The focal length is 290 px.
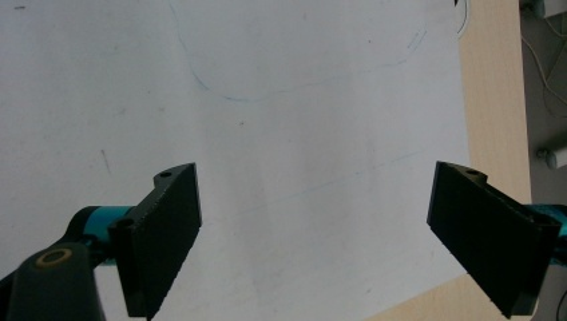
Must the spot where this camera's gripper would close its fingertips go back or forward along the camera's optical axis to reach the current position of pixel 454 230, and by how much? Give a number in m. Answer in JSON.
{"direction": "back", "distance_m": 0.021}

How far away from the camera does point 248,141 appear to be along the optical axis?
0.646 ft

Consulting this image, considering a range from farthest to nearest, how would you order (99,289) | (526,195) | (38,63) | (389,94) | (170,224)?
1. (526,195)
2. (389,94)
3. (99,289)
4. (38,63)
5. (170,224)

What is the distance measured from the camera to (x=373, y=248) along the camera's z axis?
0.23 meters

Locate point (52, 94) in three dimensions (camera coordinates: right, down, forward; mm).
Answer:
(-131, -38, 165)

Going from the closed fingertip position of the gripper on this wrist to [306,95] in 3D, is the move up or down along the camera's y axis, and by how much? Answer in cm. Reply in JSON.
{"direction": "up", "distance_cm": 5.2}

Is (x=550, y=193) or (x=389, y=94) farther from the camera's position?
(x=550, y=193)

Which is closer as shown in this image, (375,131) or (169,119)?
(169,119)

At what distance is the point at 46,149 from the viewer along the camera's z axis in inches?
6.58

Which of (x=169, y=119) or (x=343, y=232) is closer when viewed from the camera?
(x=169, y=119)

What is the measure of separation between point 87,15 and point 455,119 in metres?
0.27

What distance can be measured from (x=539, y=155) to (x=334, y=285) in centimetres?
137.7

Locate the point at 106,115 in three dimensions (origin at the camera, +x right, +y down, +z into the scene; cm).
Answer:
(-10.6, -2.7, 17.3)

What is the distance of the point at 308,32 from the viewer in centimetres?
19.8

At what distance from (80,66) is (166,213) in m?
0.14

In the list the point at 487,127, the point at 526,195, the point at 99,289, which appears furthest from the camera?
the point at 526,195

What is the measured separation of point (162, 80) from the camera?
0.18m

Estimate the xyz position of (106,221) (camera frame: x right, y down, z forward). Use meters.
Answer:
(-0.043, 0.015, 0.071)

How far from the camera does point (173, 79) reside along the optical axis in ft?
0.59

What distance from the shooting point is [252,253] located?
20.8 cm

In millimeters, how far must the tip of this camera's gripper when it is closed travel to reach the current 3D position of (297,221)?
109

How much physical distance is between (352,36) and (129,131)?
0.535 feet

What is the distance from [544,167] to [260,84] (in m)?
1.47

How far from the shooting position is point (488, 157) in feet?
0.92

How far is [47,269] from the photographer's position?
5.2 cm

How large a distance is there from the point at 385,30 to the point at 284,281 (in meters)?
0.20

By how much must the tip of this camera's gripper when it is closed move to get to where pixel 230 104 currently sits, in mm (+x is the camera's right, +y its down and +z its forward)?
(-43, -43, 79)
